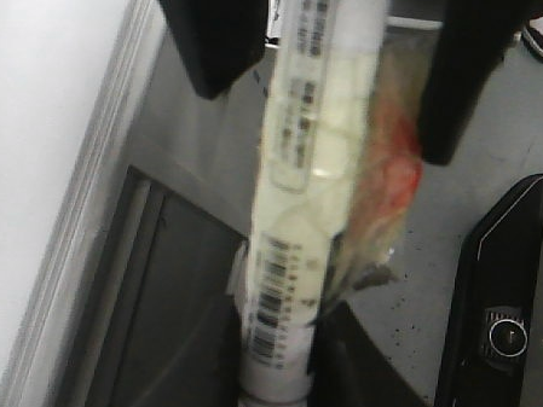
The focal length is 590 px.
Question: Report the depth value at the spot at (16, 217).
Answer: approx. 233 millimetres

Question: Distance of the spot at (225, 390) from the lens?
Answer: approx. 82 millimetres

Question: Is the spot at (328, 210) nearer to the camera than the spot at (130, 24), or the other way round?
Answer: the spot at (328, 210)

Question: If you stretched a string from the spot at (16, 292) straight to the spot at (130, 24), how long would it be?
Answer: approx. 122 millimetres

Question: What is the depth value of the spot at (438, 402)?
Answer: approx. 956 millimetres

